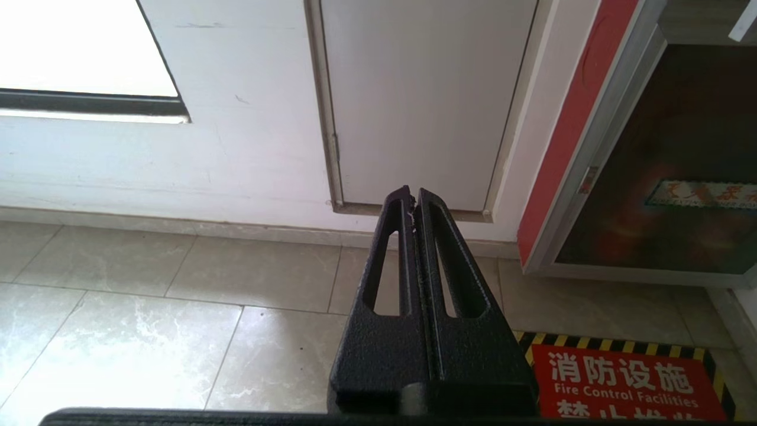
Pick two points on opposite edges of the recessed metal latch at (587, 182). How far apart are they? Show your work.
Real size ≈ 7.5 cm
Endpoints: (583, 193), (594, 166)
Apparent size = sqrt((594 - 583)^2 + (193 - 166)^2) = 29 px
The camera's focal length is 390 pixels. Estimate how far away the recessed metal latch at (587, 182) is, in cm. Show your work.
Distance = focal length * real size / apparent size = 390 * 7.5 / 29 = 100.9 cm
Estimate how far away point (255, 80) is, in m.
1.042
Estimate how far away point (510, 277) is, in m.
1.390
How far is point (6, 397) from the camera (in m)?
1.134
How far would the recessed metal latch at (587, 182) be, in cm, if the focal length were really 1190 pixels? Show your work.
Distance = focal length * real size / apparent size = 1190 * 7.5 / 29 = 307.8 cm
